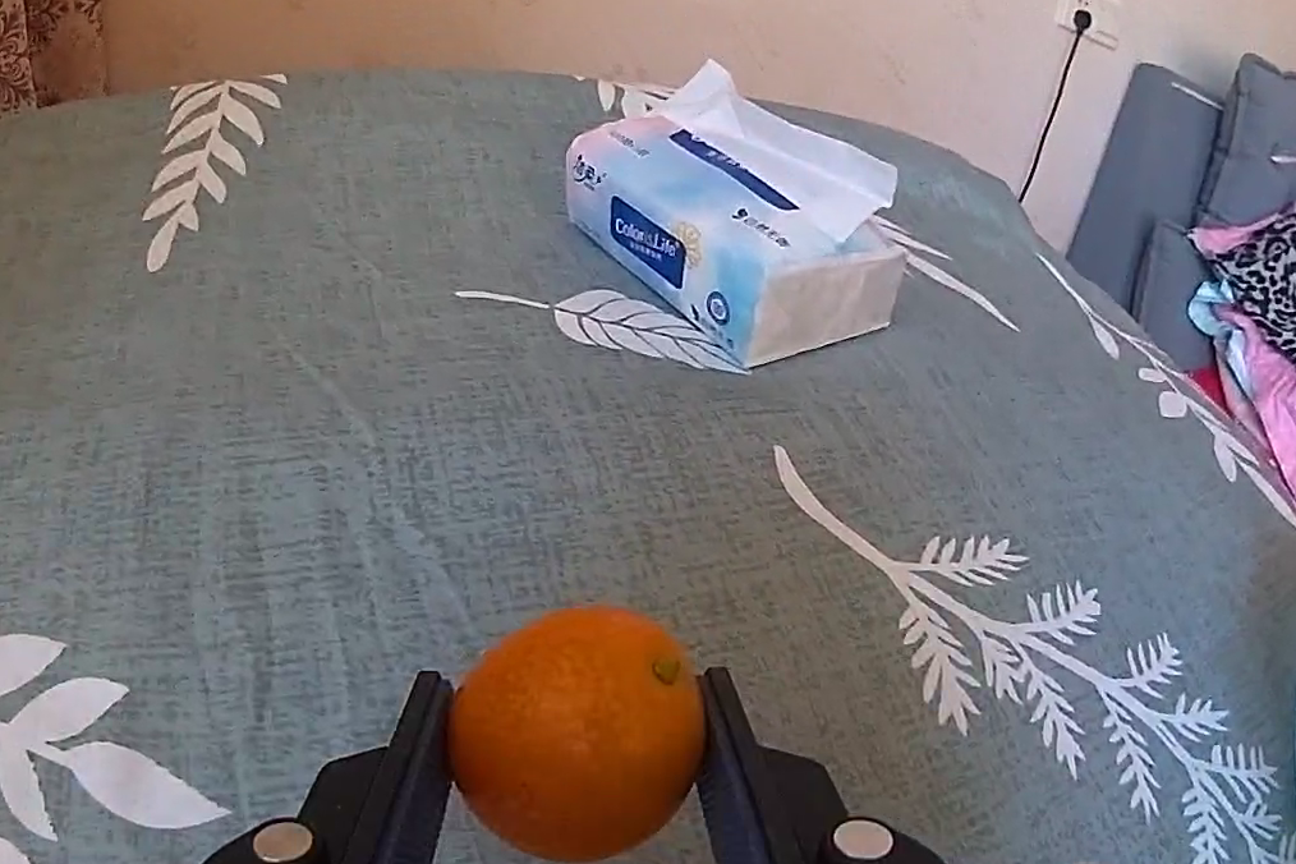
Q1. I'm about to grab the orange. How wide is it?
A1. Something like 3.6 centimeters.

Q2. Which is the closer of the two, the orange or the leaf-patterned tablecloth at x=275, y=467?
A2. That would be the orange.

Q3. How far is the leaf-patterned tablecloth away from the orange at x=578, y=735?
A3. Approximately 15.3 centimeters.

